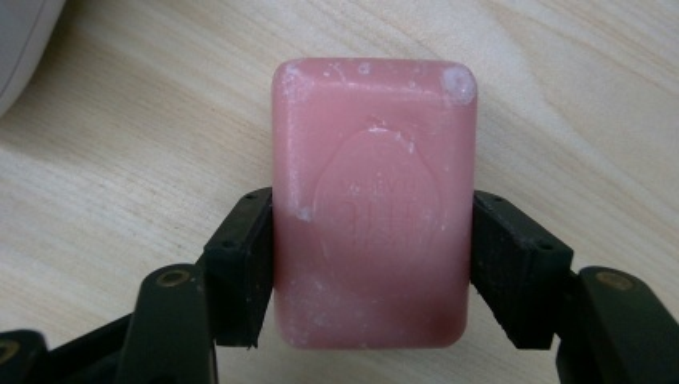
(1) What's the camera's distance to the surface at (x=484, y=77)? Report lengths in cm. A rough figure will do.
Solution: 11 centimeters.
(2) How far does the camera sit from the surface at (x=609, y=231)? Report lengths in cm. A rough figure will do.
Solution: 12 centimeters.
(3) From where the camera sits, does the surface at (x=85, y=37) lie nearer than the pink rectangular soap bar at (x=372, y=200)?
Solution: Nope.
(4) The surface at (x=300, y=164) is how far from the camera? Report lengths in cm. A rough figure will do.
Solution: 8 centimeters.
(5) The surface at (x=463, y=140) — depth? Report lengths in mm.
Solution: 77 millimeters.
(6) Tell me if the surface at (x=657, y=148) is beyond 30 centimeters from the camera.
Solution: Nope.
